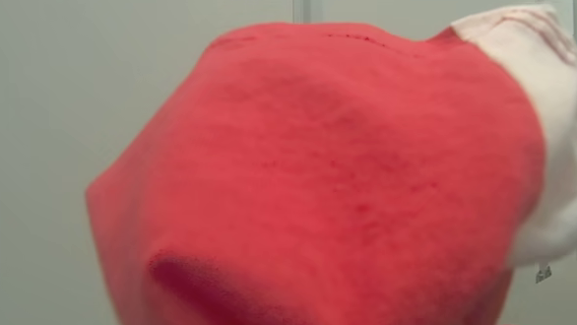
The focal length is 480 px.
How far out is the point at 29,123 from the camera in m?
0.58

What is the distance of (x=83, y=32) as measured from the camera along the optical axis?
1.941ft

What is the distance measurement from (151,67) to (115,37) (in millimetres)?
59

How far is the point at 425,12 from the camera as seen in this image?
0.99 metres

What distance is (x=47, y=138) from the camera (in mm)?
591

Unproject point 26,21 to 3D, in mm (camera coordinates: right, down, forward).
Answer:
(-293, -158, 551)

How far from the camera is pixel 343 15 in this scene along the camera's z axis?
845 millimetres

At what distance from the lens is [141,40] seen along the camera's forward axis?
25.14 inches

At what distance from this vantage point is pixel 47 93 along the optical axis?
0.58 m

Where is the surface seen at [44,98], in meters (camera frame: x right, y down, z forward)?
(-0.280, -0.075, 0.581)

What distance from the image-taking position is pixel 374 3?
0.89 meters

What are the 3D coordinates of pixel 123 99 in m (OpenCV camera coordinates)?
(-0.211, -0.081, 0.639)

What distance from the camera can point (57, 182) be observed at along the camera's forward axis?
0.61 m
